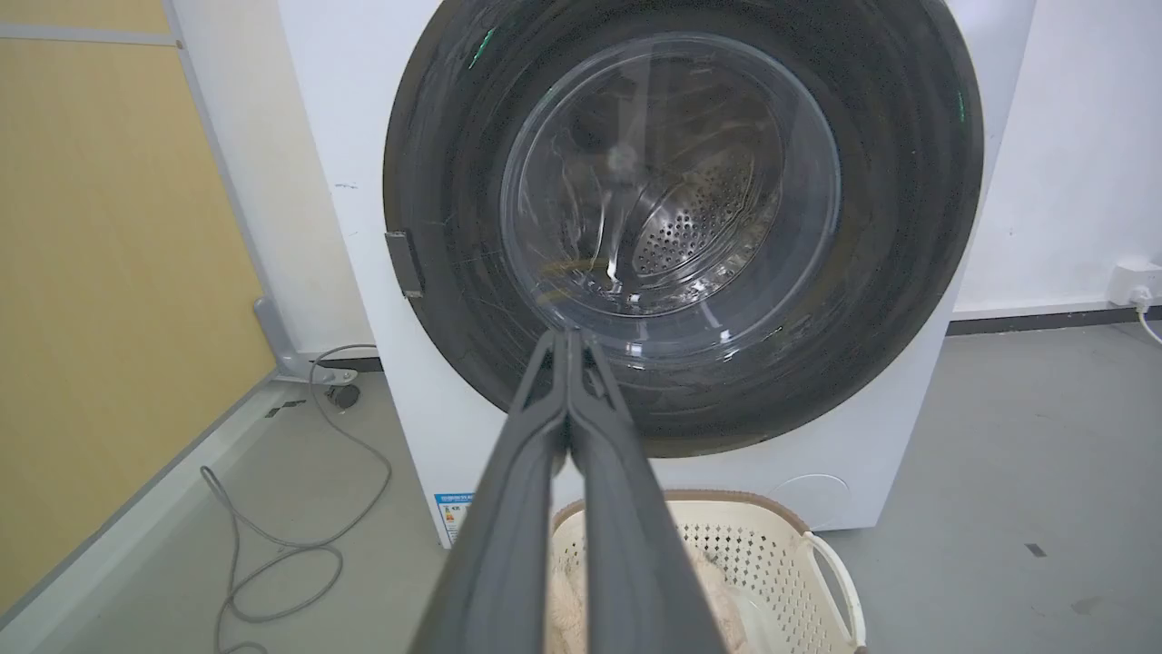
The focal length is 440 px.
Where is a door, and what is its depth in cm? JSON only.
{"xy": [909, 228], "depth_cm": 36.7}
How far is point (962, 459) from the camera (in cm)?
72.0
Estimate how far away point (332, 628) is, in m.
0.580
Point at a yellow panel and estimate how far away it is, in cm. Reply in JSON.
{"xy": [92, 272], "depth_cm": 66.5}
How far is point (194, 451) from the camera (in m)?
0.851
